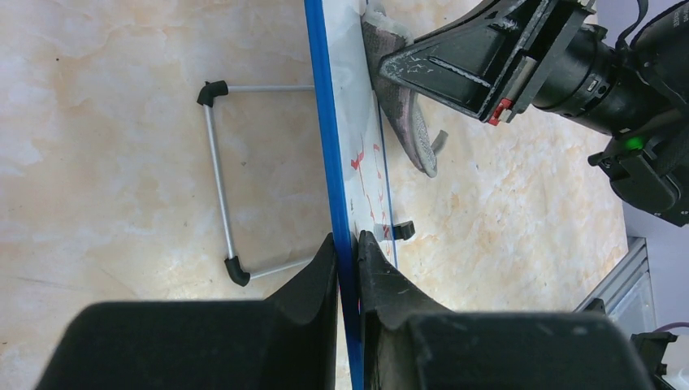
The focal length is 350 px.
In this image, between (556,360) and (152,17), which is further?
(152,17)

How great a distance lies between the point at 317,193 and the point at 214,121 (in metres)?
0.105

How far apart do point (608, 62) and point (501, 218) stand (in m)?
0.255

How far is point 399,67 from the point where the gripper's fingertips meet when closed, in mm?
149

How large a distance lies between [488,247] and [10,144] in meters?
0.462

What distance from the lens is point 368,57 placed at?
0.241m

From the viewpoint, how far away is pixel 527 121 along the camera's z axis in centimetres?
48.7

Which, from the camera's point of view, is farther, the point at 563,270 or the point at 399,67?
the point at 563,270

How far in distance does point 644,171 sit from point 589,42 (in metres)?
0.103

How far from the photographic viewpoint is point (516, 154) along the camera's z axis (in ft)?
1.558

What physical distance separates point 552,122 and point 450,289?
30.4 centimetres

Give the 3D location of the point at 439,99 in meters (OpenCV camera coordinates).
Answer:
(0.064, -0.068, 0.251)

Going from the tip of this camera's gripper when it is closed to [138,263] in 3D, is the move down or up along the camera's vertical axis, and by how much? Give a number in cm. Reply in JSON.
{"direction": "down", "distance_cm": 2.9}

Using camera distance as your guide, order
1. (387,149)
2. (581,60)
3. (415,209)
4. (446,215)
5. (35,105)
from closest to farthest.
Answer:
(35,105), (581,60), (387,149), (415,209), (446,215)

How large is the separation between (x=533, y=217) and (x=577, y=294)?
0.191 meters

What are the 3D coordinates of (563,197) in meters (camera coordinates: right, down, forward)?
(0.332, 0.003, 0.543)

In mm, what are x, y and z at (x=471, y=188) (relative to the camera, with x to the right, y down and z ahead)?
(149, -7, 430)

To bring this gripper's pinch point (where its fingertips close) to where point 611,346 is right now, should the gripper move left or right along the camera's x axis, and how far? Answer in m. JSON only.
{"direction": "right", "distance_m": 0.023}

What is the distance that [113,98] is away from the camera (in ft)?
0.770

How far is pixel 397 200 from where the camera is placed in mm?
368

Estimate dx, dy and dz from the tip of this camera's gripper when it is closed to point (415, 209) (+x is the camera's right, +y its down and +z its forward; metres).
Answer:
(0.071, -0.004, 0.233)

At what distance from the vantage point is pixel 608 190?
0.626m

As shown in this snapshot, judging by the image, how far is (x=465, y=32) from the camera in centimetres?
23.0

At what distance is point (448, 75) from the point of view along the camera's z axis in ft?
0.815

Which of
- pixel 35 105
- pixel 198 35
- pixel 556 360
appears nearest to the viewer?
pixel 556 360

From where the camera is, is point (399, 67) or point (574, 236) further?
point (574, 236)

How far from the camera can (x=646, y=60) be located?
8.87 inches
